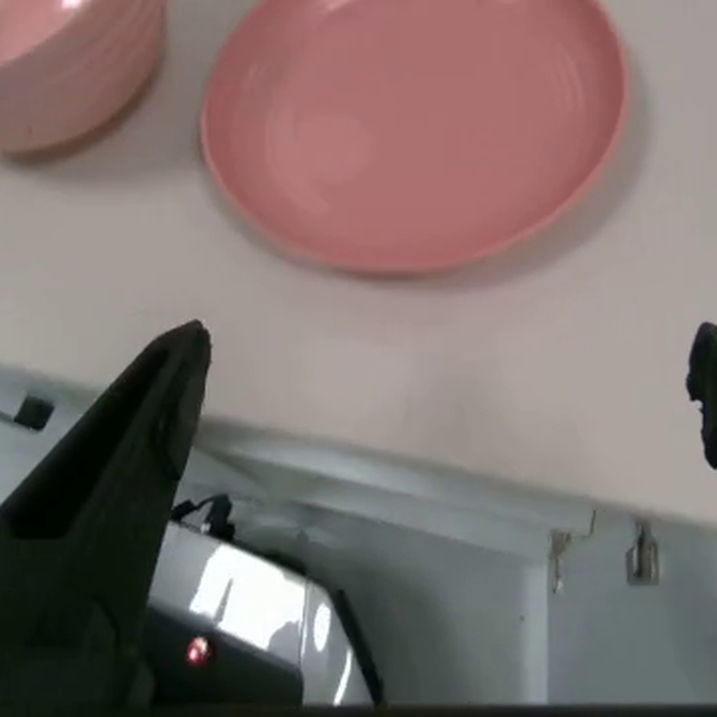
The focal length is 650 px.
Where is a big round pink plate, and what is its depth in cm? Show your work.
Pixel: (415, 122)
Edge pixels: (204, 136), (620, 136)
Size in pixels = 620 − 204 = 416 px
Physical size ≈ 16.6 cm
Distance from the camera = focal length × physical size / size in pixels = 650 × 16.6 / 416 = 25.9 cm
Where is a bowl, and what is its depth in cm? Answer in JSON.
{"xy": [2, 76], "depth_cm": 22.2}
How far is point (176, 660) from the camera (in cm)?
75.4
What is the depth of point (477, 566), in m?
0.940
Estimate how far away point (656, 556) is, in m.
0.297
